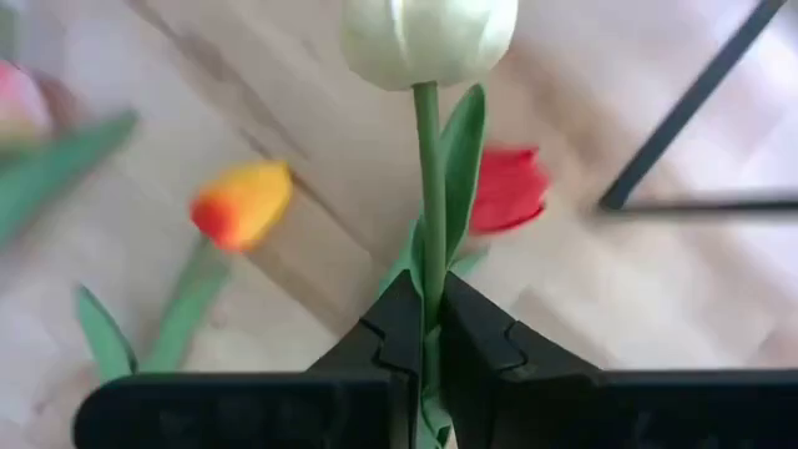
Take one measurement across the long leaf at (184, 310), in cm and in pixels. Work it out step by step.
Real span ≈ 1.8 cm
Endpoints: (171, 303), (202, 320)
Span in pixels = √((202 − 171)² + (320 − 303)²) = 35 px
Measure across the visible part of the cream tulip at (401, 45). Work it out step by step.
Real span ≈ 3.6 cm
Endpoints: (342, 45), (508, 45)
Span in pixels = 508 − 342 = 166 px
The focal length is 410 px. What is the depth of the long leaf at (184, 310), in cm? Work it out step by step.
Distance = focal length × real span ÷ span in pixels = 410 × 1.8 ÷ 35 = 21.1 cm
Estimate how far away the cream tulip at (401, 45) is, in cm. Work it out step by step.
Distance = focal length × real span ÷ span in pixels = 410 × 3.6 ÷ 166 = 8.9 cm
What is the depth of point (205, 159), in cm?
20.4
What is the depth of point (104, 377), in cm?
19.8
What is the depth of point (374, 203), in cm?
21.7
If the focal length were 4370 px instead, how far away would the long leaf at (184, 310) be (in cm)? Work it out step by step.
Distance = focal length × real span ÷ span in pixels = 4370 × 1.8 ÷ 35 = 224.7 cm
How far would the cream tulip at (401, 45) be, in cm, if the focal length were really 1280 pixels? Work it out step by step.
Distance = focal length × real span ÷ span in pixels = 1280 × 3.6 ÷ 166 = 27.8 cm
